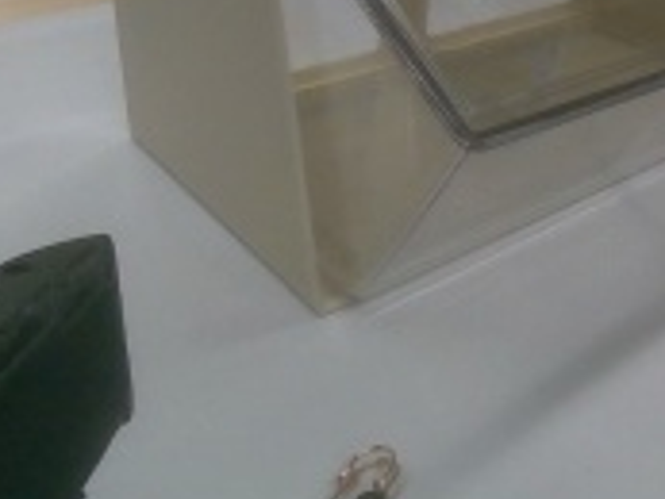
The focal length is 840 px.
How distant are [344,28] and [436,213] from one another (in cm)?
5.2

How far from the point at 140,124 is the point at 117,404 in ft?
0.765

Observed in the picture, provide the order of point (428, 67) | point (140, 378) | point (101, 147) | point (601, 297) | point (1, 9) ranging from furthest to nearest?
point (1, 9), point (101, 147), point (601, 297), point (140, 378), point (428, 67)

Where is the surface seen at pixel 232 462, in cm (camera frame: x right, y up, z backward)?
(-2.3, -5.1, -20.6)

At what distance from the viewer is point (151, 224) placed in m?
0.281

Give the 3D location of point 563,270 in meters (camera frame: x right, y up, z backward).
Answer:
(0.076, -0.007, -0.268)

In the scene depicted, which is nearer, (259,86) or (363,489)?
(363,489)

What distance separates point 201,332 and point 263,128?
60mm

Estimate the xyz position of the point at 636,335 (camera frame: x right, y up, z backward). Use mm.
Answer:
(91, -26, -243)

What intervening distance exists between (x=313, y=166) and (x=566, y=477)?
105mm

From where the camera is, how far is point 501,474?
20.3 centimetres

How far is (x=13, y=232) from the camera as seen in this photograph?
277 mm

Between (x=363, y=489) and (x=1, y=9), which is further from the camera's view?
(x=1, y=9)

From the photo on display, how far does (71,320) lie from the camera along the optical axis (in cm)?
8.3

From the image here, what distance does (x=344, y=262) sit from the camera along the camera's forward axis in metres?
0.247

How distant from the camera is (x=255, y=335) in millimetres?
240

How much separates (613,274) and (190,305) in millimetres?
134

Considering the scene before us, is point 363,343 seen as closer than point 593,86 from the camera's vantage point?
No

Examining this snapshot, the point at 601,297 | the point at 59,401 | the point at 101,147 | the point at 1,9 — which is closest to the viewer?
the point at 59,401

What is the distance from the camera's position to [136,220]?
0.929ft

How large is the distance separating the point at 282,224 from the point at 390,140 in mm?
51

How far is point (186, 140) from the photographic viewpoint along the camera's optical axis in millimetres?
283

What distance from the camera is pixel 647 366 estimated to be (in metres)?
0.233
